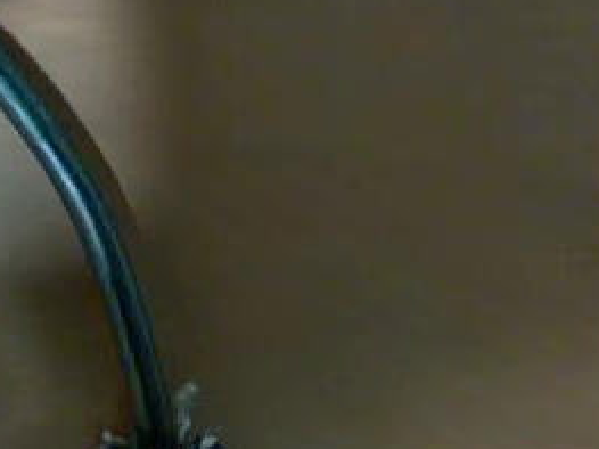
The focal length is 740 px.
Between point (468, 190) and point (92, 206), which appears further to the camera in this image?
point (468, 190)

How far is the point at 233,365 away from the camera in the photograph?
102mm

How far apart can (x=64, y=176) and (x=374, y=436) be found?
0.192 ft

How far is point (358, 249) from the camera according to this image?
10.6 cm

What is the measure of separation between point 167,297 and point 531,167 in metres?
0.06

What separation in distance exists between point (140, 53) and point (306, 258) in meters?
0.04

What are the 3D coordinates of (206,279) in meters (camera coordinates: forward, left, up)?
(0.099, 0.013, -0.007)

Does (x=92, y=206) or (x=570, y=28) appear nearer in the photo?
(x=92, y=206)

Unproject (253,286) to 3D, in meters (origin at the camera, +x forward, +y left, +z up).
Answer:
(0.101, 0.007, -0.008)

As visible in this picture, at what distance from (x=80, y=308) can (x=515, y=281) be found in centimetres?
6.3

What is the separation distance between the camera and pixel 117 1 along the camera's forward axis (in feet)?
0.30

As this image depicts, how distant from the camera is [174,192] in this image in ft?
0.31

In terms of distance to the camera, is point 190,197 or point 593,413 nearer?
point 190,197

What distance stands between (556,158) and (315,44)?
40 mm

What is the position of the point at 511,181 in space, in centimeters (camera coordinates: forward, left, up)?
(11.3, -2.9, 0.6)

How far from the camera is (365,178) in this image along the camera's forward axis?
0.345ft

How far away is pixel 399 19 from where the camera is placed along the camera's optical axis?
0.341ft

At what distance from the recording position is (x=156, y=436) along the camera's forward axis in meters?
0.10

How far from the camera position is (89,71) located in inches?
3.55

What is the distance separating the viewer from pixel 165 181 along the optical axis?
9.5cm

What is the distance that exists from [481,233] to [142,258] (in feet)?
0.16
